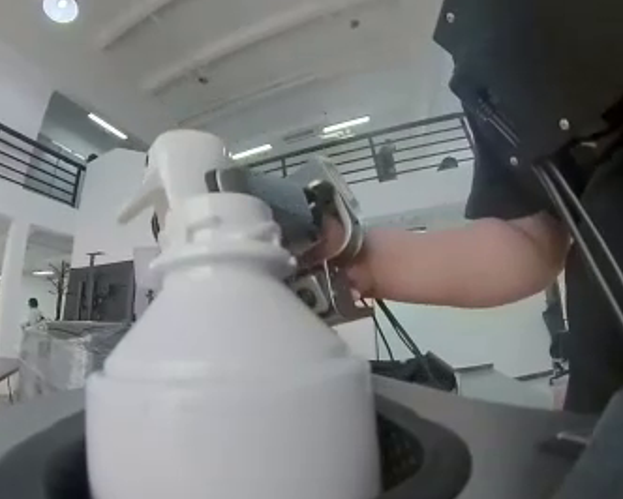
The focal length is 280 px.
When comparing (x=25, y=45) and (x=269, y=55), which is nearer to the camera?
(x=25, y=45)

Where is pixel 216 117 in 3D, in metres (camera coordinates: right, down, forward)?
(-2.933, -4.366, 8.234)

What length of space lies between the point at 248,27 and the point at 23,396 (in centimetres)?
778.8

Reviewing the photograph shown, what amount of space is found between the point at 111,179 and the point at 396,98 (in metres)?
8.48

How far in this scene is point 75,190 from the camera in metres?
4.70

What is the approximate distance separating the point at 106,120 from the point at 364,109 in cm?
794.4

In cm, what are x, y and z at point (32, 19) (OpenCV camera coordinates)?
(-563.3, -509.6, 296.6)

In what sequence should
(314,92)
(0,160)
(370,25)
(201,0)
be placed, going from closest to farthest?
(0,160) → (201,0) → (370,25) → (314,92)

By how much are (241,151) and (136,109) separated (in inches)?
164.92

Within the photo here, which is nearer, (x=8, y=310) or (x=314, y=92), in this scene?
(x=8, y=310)

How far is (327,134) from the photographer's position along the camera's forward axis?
9379mm

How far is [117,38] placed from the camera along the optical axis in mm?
4710

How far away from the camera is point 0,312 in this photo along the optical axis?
291.5 cm

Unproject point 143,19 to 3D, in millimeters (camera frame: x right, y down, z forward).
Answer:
(-3561, -5426, 4532)

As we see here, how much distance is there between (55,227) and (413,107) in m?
10.24

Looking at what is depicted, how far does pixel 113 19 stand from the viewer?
13.789ft

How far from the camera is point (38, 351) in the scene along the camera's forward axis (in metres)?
1.17

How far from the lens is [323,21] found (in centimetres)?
569.3

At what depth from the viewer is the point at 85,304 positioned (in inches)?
123.03

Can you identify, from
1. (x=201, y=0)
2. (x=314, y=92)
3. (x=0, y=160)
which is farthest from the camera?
(x=314, y=92)

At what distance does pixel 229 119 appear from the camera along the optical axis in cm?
846.8

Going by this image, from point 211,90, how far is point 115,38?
3102 mm
